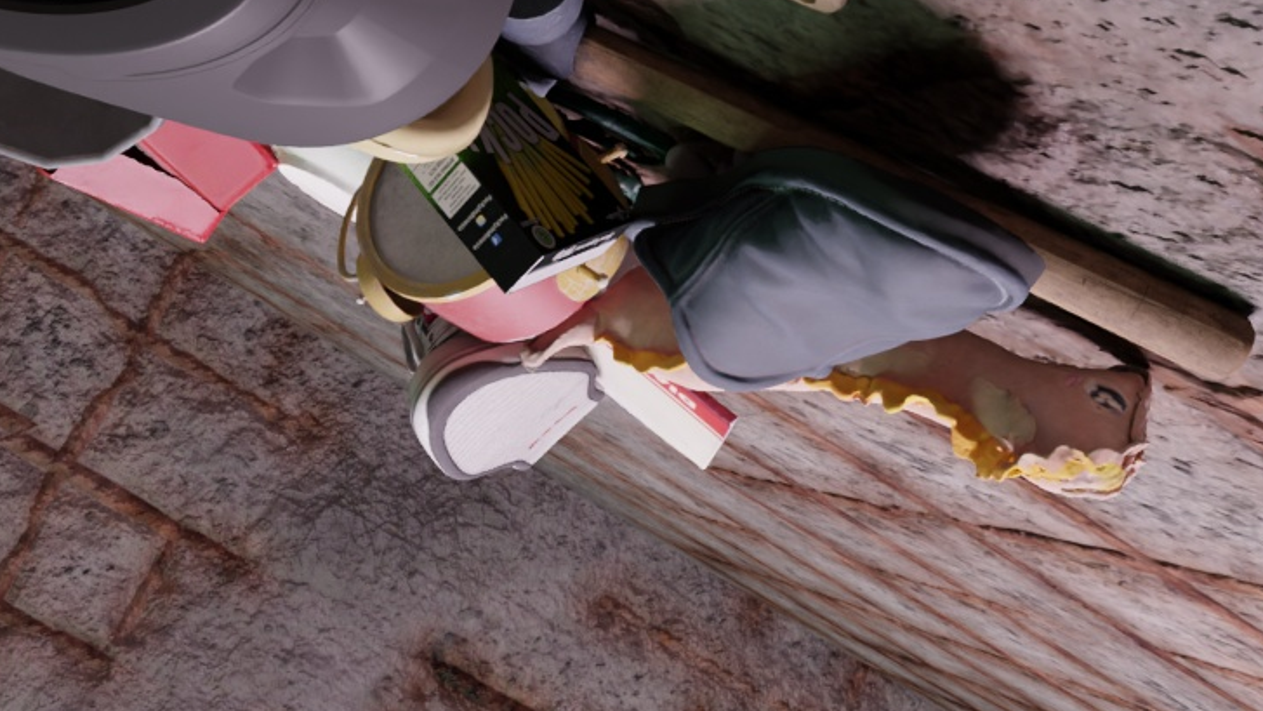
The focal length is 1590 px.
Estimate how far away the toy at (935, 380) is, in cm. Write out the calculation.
Edge pixels: (542, 340), (1139, 467)
Real span ≈ 28.5 cm
Apparent span = √((1139 - 542)² + (467 - 340)²) = 610 px
Depth = focal length · real span / apparent span = 1590 · 28.5 / 610 = 74.3 cm
